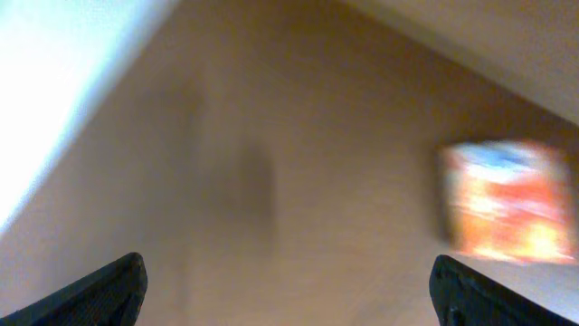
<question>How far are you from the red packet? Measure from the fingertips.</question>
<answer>199 mm</answer>
